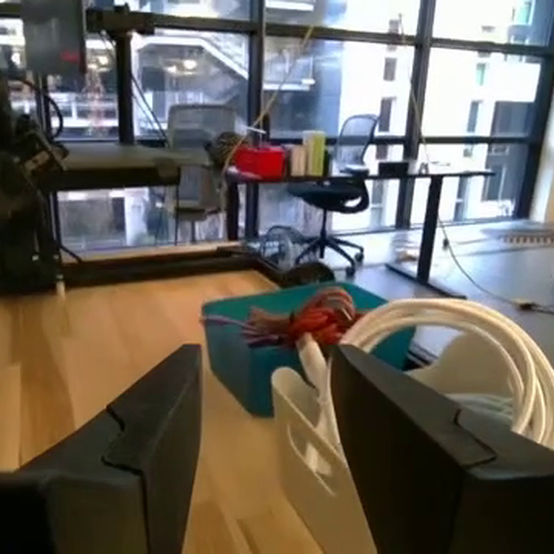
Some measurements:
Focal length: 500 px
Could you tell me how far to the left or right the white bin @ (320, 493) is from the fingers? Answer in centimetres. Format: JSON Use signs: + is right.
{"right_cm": 4.3}
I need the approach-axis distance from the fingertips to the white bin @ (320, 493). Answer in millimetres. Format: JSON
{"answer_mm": 127}
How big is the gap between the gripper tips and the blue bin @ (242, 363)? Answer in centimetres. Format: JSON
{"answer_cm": 31.8}
